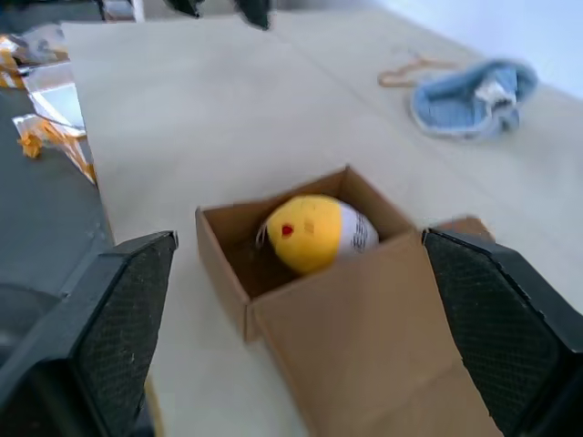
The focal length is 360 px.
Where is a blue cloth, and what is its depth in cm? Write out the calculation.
Location: (474, 95)
Edges: (415, 122), (537, 84)
Span in the image = sqrt((537 - 415)^2 + (122 - 84)^2) = 128 px
Actual span: about 17.2 cm
Depth = focal length * actual span / span in the image = 360 * 17.2 / 128 = 48.4 cm
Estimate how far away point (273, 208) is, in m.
0.288
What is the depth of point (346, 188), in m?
0.315
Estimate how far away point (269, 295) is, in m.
0.202
